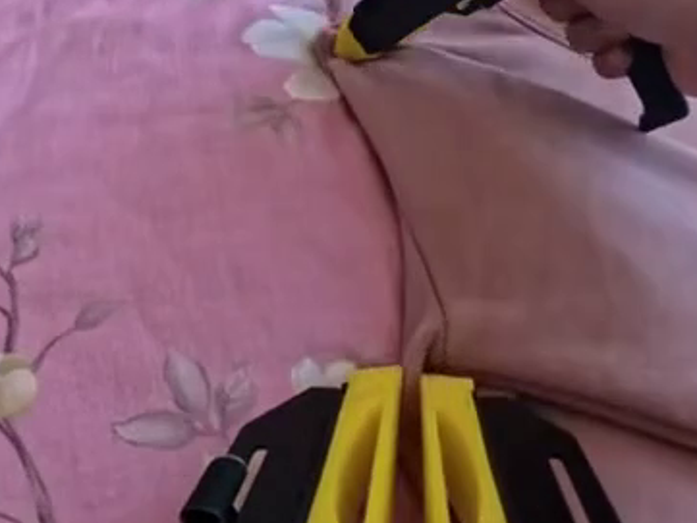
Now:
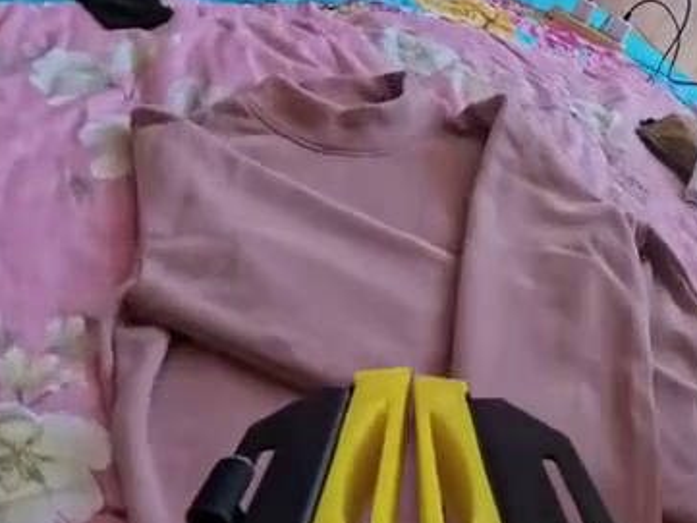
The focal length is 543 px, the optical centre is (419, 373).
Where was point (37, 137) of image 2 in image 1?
[179, 42]
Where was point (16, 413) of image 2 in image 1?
out of view
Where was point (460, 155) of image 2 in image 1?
out of view
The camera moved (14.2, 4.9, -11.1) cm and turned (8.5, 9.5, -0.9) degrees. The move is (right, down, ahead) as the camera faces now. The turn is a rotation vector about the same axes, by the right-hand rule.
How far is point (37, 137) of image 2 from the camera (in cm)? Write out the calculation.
Same point in image 1: (179, 42)
Lens distortion: too large to triangulate
Estimated depth ≈ 33.9 cm
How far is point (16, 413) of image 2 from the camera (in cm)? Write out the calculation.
Same point in image 1: out of view, so can't triangulate
Estimated depth ≈ 22.6 cm
